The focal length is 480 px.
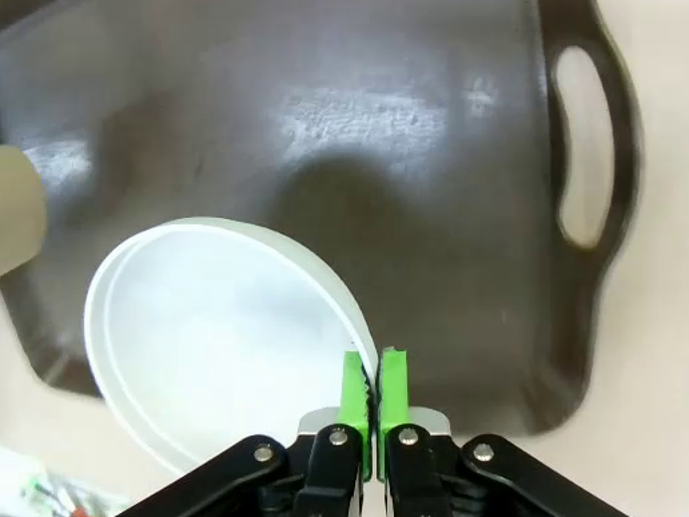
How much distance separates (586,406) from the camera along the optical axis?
0.24 metres

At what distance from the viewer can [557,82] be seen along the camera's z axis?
0.18 meters

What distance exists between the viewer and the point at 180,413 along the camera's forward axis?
180 millimetres

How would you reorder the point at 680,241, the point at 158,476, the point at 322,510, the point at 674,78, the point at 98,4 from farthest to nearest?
the point at 158,476
the point at 98,4
the point at 680,241
the point at 674,78
the point at 322,510

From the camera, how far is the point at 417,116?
0.679 ft

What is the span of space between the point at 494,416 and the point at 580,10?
0.20m

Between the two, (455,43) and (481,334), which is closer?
(455,43)

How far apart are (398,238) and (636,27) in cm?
15.0

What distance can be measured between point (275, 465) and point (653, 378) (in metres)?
0.23

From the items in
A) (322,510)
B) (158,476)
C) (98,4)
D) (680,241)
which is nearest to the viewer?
(322,510)

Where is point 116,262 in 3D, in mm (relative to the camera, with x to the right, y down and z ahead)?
(-78, 2, 153)

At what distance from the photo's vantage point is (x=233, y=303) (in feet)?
0.56

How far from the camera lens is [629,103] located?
150 millimetres

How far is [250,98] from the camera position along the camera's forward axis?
0.22 metres

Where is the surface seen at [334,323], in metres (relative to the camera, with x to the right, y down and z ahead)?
(-0.003, 0.022, 0.164)

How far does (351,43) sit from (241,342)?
0.14m

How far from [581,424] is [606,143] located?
0.16 meters

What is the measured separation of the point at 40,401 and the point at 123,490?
11.8cm

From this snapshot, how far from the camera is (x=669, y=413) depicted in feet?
0.76

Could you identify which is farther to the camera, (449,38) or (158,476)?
(158,476)

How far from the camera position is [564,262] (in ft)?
0.68

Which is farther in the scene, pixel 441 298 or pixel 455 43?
pixel 441 298

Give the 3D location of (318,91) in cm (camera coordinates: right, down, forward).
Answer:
(-1.2, -7.6, 21.4)
